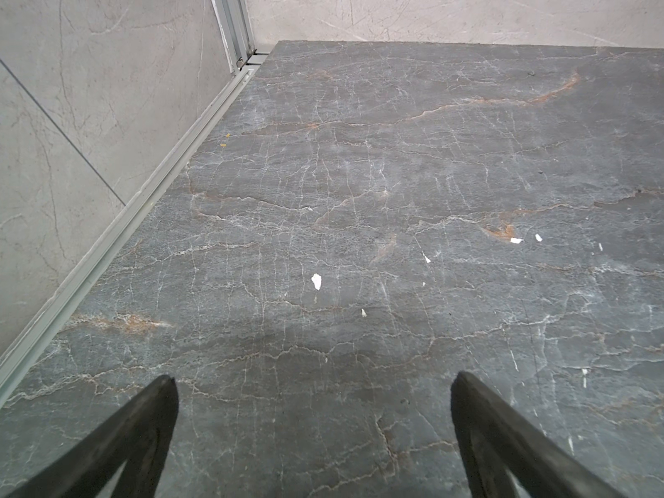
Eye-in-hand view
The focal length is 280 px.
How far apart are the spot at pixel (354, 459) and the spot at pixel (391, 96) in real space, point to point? About 28.8 centimeters.
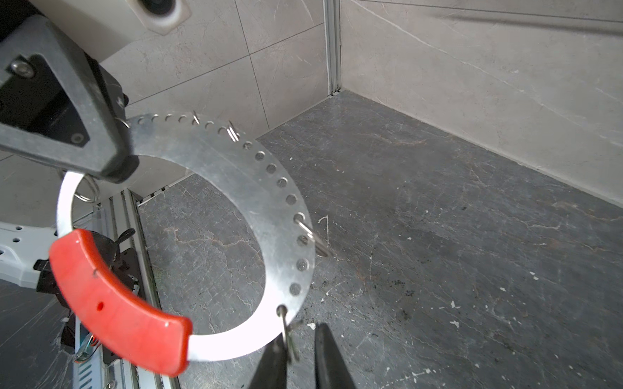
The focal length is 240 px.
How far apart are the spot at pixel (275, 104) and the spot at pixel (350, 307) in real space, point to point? About 62.8 centimeters.
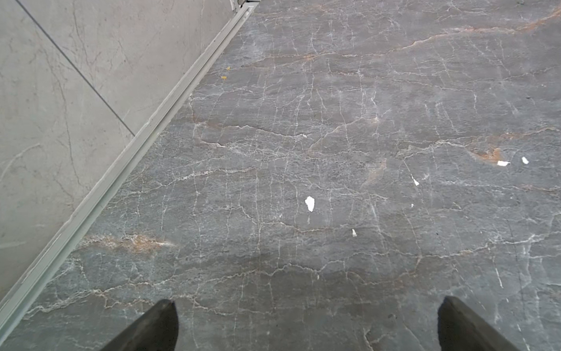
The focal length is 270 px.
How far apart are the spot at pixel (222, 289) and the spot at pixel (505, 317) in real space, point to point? About 14.6 centimeters.
